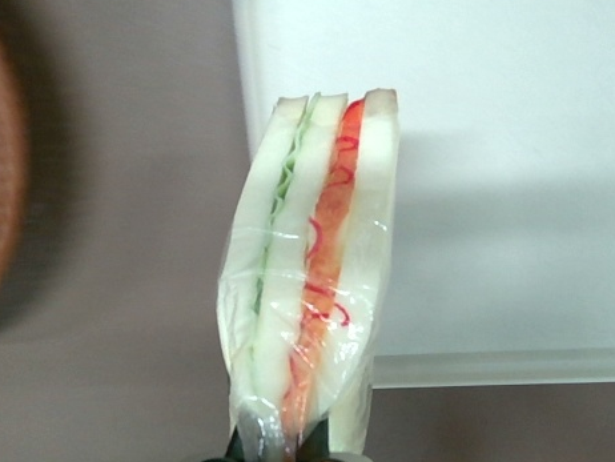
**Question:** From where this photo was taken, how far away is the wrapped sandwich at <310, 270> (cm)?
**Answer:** 15.4 centimetres

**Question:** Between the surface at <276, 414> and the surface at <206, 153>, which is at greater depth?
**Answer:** the surface at <206, 153>

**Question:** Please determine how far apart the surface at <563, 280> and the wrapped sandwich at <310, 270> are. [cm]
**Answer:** 22.2 centimetres

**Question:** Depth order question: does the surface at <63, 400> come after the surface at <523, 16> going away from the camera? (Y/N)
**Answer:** Y

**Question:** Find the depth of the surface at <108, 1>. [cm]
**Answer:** 30.0 centimetres

